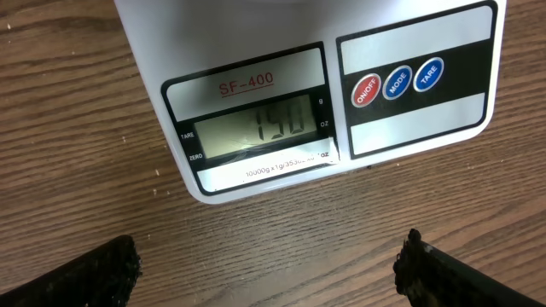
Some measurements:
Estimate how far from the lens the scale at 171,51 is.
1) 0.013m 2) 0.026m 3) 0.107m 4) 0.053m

3) 0.107m

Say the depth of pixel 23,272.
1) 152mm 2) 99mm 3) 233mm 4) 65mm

1) 152mm

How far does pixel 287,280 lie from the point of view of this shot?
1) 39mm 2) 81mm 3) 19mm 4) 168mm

4) 168mm

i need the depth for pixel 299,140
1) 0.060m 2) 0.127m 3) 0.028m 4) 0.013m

2) 0.127m

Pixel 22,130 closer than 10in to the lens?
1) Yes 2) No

1) Yes

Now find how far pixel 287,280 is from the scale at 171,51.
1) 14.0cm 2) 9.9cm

1) 14.0cm

